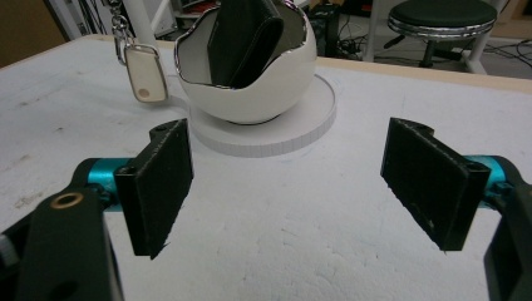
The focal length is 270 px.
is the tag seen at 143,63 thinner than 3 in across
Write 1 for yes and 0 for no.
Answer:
1
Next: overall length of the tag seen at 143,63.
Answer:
approximately 2.5 in
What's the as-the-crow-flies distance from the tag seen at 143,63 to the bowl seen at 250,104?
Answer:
approximately 6.1 in
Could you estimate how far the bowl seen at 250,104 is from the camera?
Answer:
approximately 9.0 in
